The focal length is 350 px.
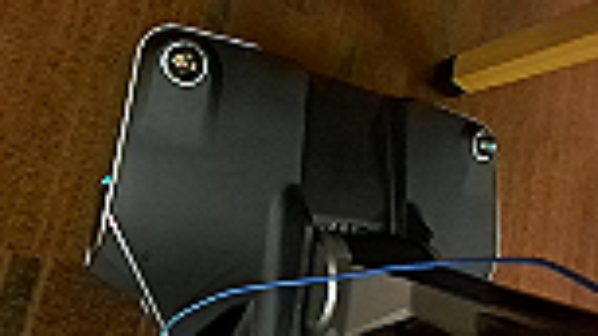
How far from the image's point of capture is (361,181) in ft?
1.894

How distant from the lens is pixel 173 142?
43.8cm

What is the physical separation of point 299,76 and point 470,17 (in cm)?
82.8

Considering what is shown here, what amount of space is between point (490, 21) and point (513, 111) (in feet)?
0.979

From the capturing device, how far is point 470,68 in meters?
0.904

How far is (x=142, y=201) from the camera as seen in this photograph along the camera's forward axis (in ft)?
1.367

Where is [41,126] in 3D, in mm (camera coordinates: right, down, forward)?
(-446, -71, 620)

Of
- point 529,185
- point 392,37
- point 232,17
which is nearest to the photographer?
point 232,17

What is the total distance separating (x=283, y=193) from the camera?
1.554 feet

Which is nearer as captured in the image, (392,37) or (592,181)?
(392,37)

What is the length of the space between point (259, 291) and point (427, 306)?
0.228 metres

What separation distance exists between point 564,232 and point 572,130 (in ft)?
1.229

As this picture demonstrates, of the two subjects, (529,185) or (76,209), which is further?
(529,185)

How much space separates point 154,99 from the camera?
43.5 cm

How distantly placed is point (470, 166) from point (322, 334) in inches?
17.04

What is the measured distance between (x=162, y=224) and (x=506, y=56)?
0.841 m

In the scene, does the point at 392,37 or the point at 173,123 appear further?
the point at 392,37

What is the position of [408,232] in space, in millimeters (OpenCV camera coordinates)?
(174, 103, 561)

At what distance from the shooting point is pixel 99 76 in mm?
656

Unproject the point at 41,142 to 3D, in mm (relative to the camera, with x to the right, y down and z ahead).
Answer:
(-446, -44, 620)

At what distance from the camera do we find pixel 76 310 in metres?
0.634

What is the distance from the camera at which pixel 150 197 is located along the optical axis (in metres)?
0.421

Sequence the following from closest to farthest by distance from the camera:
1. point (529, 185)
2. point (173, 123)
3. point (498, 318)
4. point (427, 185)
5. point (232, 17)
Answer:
point (498, 318) → point (173, 123) → point (427, 185) → point (232, 17) → point (529, 185)
